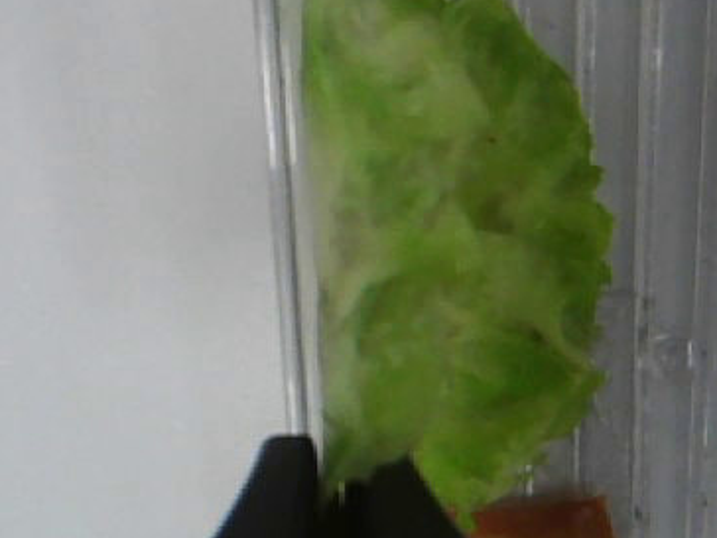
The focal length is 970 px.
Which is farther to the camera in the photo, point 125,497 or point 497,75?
point 125,497

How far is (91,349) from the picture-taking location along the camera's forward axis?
7.69 inches

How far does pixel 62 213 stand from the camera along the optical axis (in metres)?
0.188

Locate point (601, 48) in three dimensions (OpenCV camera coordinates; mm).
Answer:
(43, -39, 173)

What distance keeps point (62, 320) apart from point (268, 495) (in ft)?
0.353

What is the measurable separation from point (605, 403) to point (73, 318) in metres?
0.106

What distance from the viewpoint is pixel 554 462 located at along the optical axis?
19.6 cm

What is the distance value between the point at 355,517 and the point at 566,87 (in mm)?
100

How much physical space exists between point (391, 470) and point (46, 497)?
0.406 feet

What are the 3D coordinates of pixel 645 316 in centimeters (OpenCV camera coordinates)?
(5.4, 0.9, 18.7)

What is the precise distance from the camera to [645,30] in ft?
0.564

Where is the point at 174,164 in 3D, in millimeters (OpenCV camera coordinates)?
(-35, -20, 184)

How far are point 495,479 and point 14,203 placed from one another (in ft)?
0.348

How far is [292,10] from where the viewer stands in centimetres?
17.4

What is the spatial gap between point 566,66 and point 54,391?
0.119 metres

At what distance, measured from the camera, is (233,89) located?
0.587 ft

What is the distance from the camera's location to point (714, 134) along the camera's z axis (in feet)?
0.578

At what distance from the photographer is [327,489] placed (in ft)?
0.353

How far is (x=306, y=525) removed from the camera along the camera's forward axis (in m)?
0.096

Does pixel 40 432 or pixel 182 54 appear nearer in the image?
pixel 182 54
